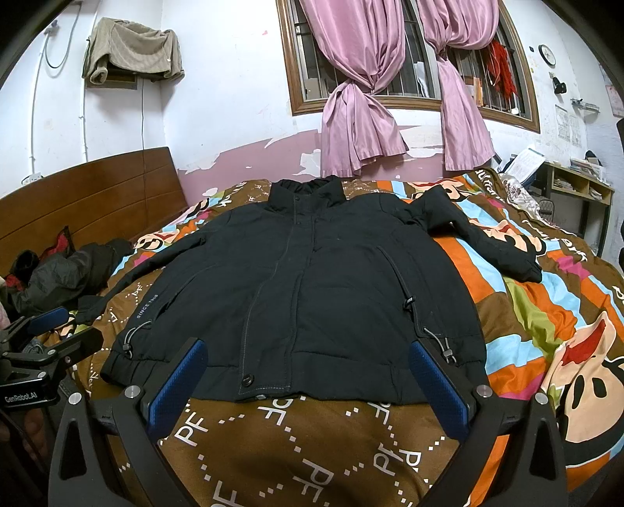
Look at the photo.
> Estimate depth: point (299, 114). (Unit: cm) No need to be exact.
Approximately 122 centimeters
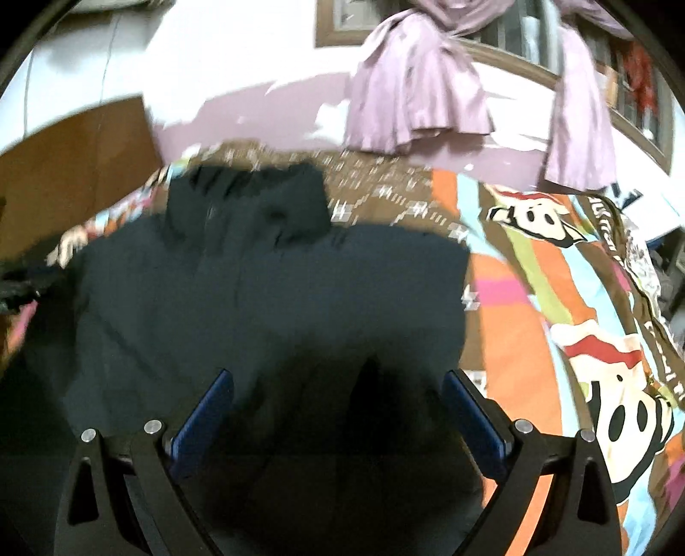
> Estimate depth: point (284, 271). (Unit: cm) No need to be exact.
Approximately 24 centimeters
